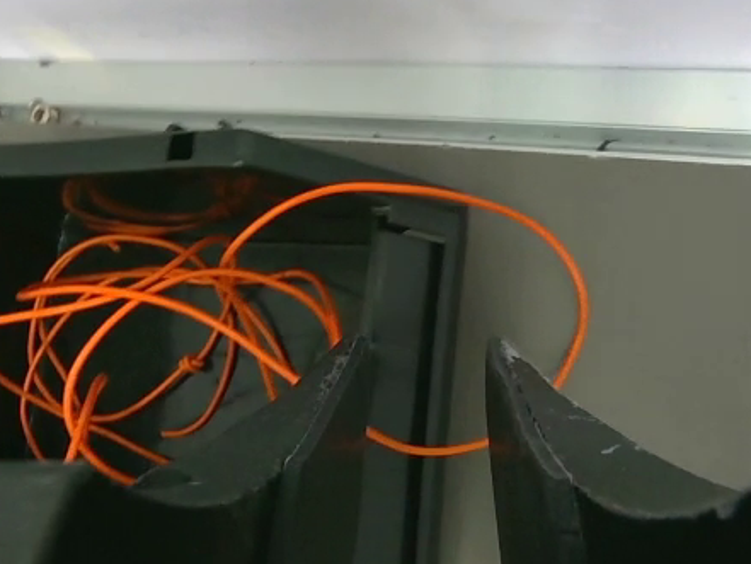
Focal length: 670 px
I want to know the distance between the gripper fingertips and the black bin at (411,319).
roughly 2.7 cm
